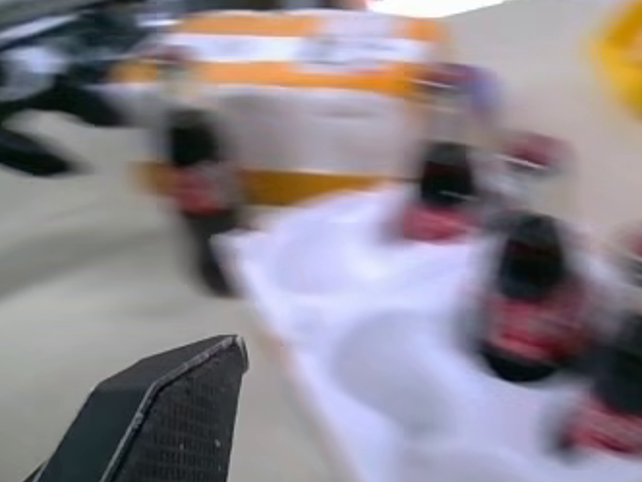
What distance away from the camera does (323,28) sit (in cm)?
66.3

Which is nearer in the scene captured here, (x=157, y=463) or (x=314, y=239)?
(x=157, y=463)

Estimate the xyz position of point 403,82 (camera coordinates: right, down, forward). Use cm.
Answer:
(6.2, -11.6, 57.4)

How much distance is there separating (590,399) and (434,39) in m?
0.399

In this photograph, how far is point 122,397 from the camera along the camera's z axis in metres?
0.075

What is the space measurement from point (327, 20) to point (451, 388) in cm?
40.8

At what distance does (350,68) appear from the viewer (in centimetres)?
59.7

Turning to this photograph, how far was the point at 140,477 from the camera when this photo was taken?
68mm

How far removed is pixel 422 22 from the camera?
657mm

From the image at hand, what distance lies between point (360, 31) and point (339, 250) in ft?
0.894

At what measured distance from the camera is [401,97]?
0.564 metres

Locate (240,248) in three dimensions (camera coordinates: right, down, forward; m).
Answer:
(-0.045, 0.005, 0.447)

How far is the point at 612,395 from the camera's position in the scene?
0.288 metres

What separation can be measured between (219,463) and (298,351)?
0.921 feet

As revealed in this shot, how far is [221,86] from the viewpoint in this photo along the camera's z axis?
590 mm

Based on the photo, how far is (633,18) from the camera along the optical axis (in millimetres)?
725

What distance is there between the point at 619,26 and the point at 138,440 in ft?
2.506

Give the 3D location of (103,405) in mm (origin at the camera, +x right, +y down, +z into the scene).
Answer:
(-21, 16, 75)

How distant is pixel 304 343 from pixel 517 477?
121 millimetres
